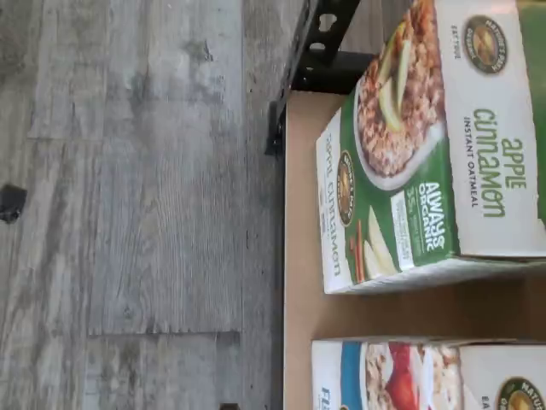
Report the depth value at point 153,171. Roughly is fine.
around 489 millimetres

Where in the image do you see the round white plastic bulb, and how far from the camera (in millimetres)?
I can't see the round white plastic bulb here.

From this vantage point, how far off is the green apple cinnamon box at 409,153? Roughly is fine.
around 240 millimetres

